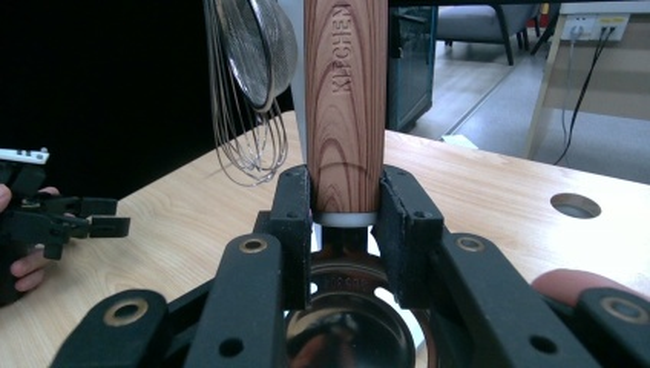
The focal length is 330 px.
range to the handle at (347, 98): 93 millimeters.
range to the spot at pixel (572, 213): 385 millimeters.
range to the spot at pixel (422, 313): 84 millimeters.
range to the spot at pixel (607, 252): 332 millimeters.
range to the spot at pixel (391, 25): 1422 millimeters.
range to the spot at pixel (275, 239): 74 millimeters.
